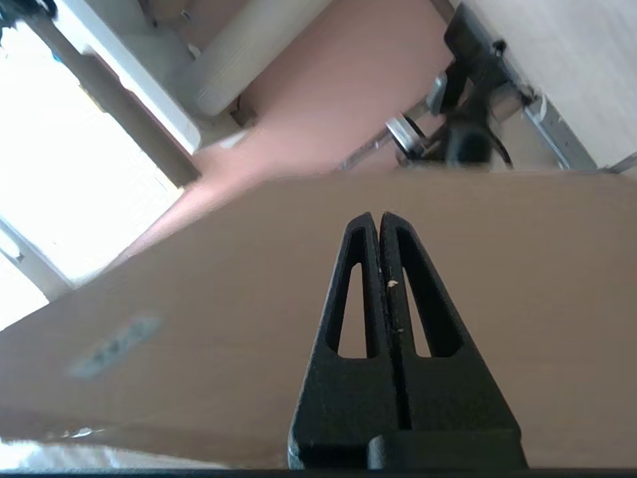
Does the point at column 29, row 285 appear closer to the camera than the point at column 123, row 54 in this picture? Answer yes or no. -> No
Give the depth of the point at column 342, row 24 relative to the camera. Report lengths in inches. -> Roughly 51.4 inches.
Tell me which of the point at column 246, row 110 and the point at column 115, row 40 is more distant from the lens. -> The point at column 246, row 110 is the farther one.
